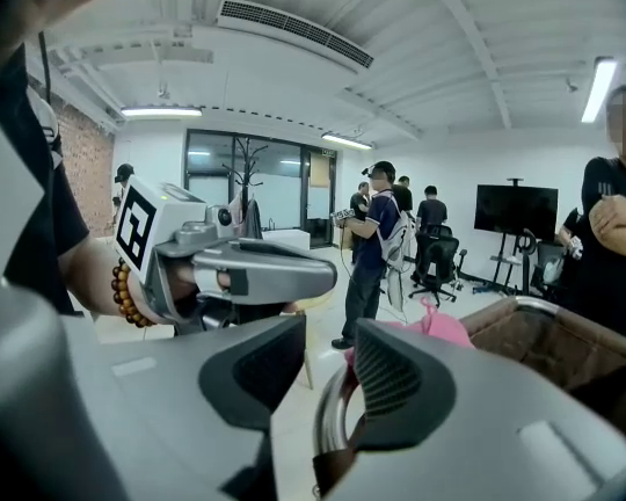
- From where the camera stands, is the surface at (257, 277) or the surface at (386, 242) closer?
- the surface at (257, 277)
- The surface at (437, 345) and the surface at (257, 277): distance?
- 10.8 centimetres
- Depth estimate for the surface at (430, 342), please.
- 7.7 centimetres
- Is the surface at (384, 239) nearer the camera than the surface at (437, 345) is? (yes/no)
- no
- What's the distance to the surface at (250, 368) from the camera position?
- 6.9 centimetres
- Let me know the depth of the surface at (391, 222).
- 104.5 centimetres
